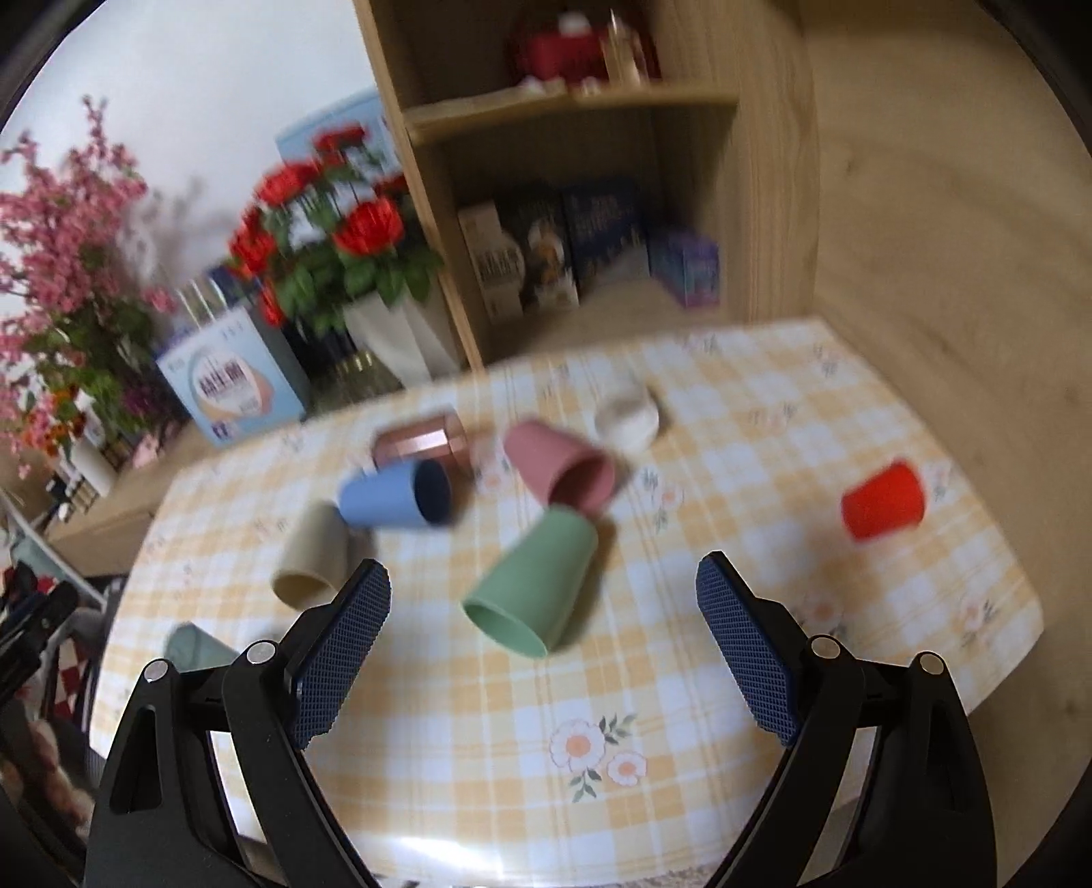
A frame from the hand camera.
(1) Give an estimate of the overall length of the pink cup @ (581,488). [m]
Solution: 0.12m
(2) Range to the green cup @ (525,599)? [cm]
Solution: 27cm
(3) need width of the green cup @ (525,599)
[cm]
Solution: 6cm
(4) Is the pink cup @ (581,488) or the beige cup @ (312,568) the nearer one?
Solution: The beige cup
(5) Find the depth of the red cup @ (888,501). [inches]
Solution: 10in
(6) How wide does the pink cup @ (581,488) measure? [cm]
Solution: 7cm
